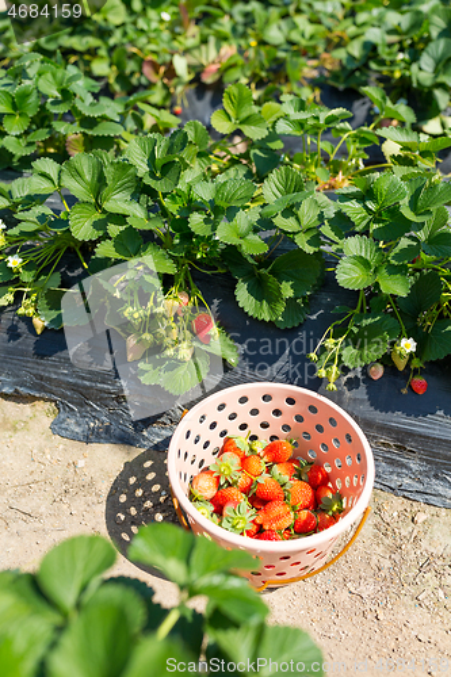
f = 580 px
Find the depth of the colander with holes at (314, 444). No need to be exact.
85 cm
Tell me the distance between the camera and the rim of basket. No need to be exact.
63 cm
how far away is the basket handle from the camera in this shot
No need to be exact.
71 cm
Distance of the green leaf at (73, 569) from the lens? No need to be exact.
40 cm
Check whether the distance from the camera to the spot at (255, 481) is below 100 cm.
yes
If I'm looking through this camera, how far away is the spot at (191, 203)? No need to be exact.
84 cm
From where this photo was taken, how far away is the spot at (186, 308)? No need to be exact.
86 cm
